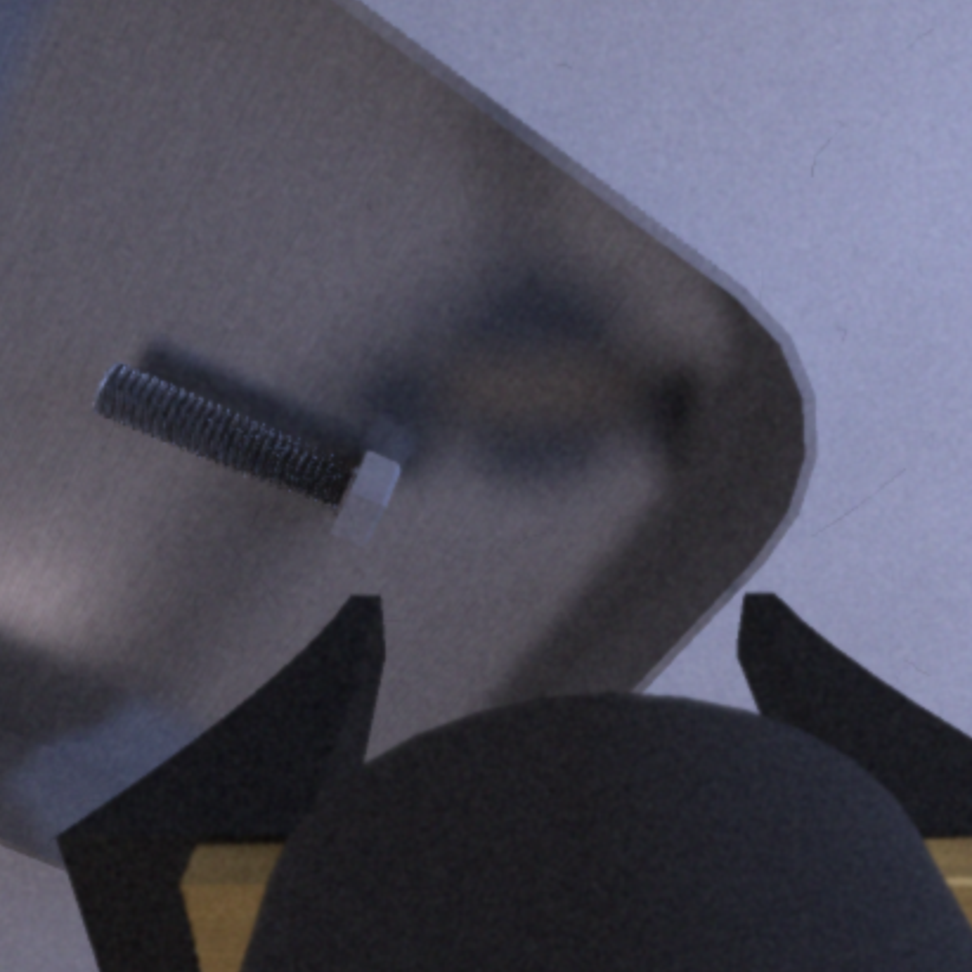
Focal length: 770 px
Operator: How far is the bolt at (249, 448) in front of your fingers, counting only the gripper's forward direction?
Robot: Roughly 2 centimetres
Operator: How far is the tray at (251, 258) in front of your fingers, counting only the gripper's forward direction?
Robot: Roughly 4 centimetres
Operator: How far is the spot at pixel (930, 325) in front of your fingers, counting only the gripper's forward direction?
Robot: Roughly 4 centimetres
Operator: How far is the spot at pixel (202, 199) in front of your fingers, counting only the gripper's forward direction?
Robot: Roughly 4 centimetres
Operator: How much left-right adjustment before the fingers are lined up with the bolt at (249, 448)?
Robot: Left: 6 centimetres
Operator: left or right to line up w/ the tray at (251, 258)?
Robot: Left
